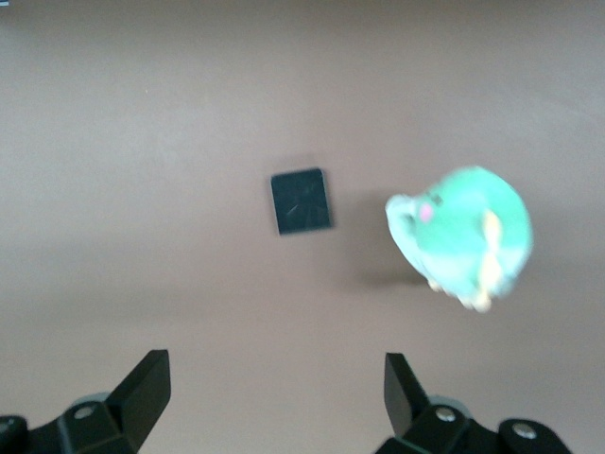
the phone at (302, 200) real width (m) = 0.07
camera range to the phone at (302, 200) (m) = 0.50
